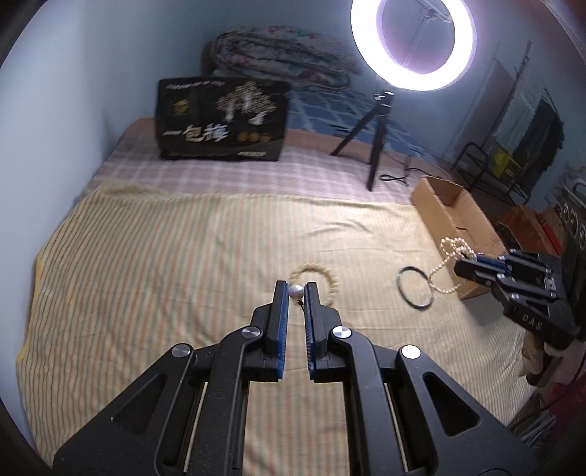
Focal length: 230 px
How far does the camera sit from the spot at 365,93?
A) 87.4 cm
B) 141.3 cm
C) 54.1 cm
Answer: B) 141.3 cm
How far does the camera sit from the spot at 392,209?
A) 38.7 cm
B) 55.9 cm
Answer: A) 38.7 cm
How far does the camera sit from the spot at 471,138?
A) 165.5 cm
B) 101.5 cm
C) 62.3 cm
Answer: A) 165.5 cm
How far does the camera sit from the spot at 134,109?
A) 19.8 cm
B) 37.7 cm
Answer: B) 37.7 cm
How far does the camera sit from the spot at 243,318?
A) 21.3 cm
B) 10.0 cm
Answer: A) 21.3 cm
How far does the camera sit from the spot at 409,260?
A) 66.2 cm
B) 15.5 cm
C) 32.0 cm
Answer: C) 32.0 cm
